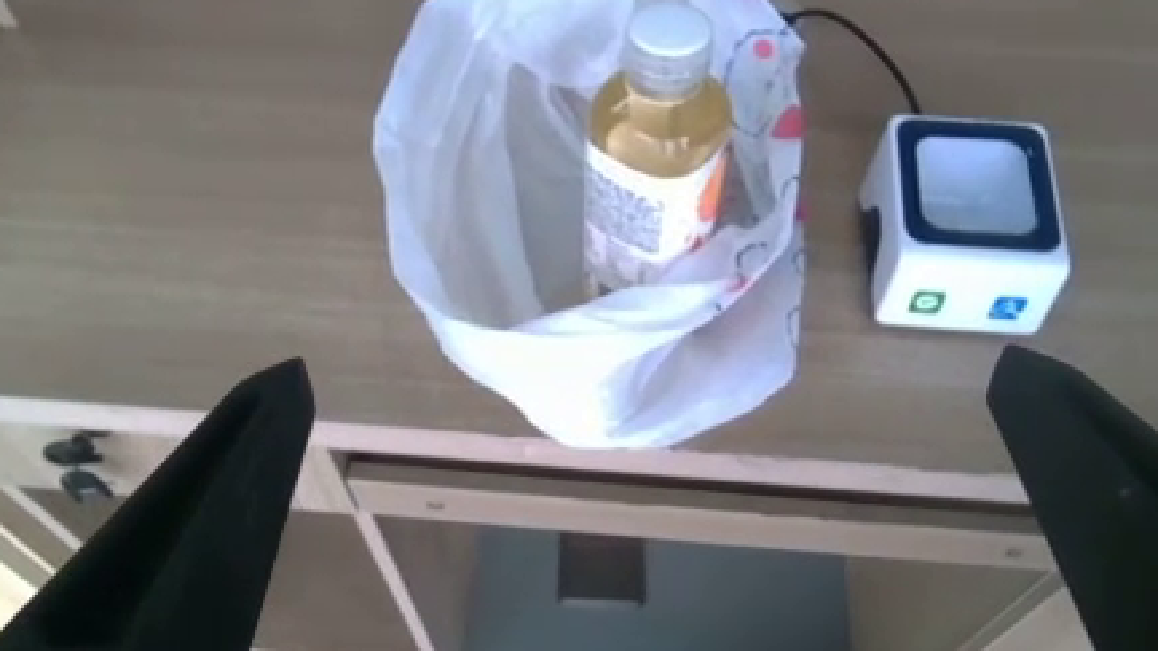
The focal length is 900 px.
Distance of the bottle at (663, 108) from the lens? 16 in
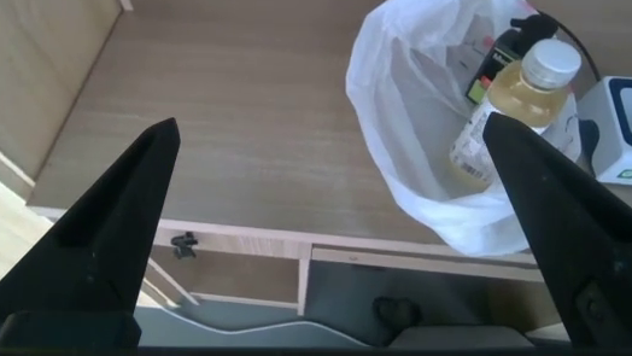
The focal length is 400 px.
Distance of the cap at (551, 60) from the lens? 13 in
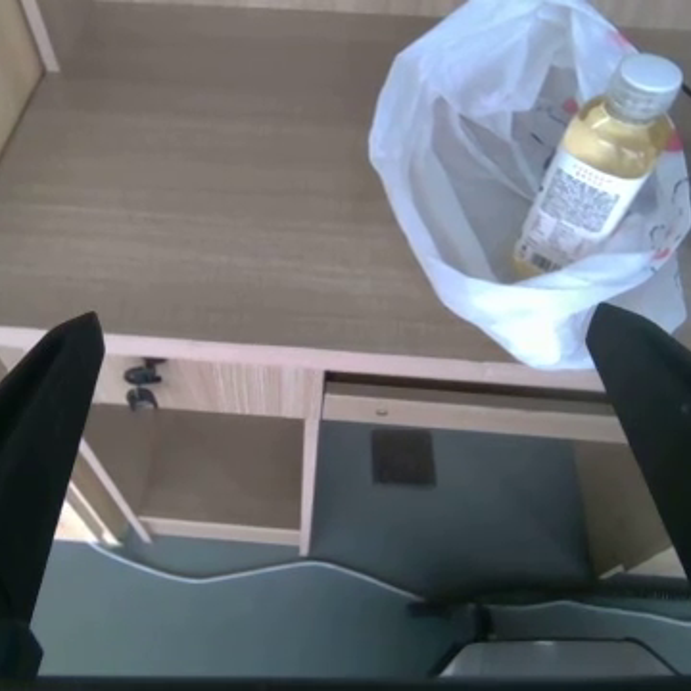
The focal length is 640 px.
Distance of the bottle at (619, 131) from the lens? 16 in
